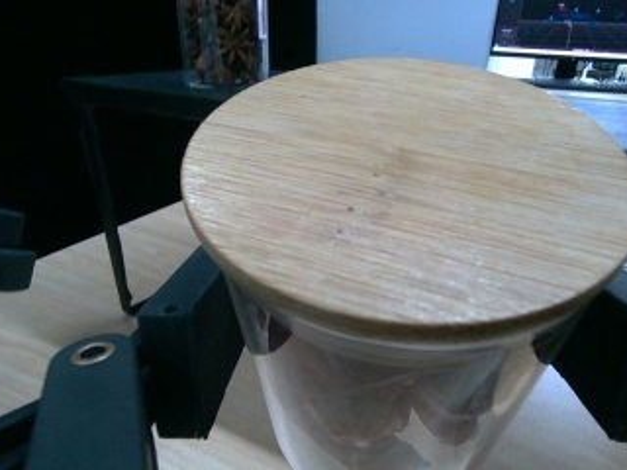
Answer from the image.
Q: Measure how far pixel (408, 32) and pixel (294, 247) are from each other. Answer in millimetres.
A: 1972mm
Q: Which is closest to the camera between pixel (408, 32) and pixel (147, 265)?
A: pixel (147, 265)
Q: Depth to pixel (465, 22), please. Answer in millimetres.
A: 1687mm
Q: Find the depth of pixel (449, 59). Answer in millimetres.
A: 1753mm
